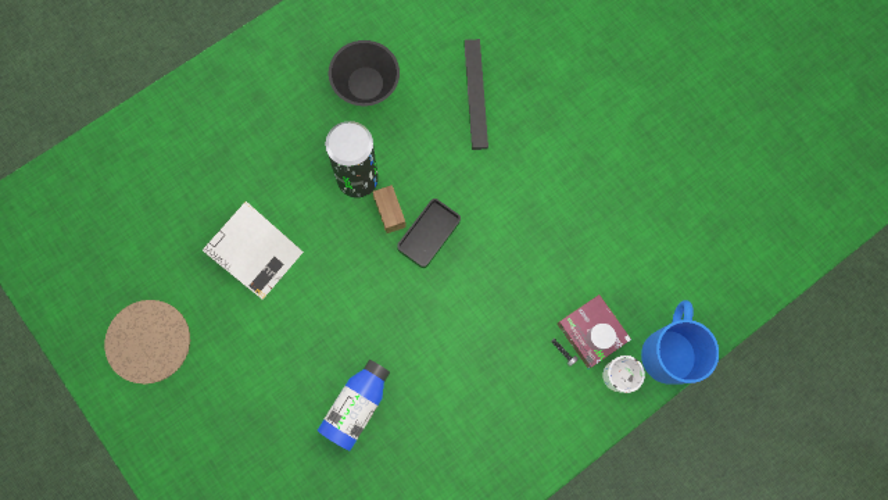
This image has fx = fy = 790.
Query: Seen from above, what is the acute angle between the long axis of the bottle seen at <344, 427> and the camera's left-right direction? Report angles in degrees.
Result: 59
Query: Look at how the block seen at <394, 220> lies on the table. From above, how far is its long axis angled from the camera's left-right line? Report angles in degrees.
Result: 70
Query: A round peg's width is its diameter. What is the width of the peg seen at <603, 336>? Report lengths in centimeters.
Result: 3.0
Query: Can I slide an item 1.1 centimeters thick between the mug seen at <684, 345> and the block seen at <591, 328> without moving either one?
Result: Yes
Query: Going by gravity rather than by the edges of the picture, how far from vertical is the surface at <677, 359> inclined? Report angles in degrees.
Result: 90
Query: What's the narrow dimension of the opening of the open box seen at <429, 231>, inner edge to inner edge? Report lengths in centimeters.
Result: 4.1
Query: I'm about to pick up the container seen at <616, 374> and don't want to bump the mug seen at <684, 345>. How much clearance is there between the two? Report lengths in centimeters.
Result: 1.1
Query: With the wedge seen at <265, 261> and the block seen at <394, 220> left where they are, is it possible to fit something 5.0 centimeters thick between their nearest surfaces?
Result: Yes
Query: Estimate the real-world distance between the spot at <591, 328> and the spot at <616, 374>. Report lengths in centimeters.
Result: 7.0
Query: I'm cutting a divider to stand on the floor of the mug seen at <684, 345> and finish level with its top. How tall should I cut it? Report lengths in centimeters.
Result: 6.7
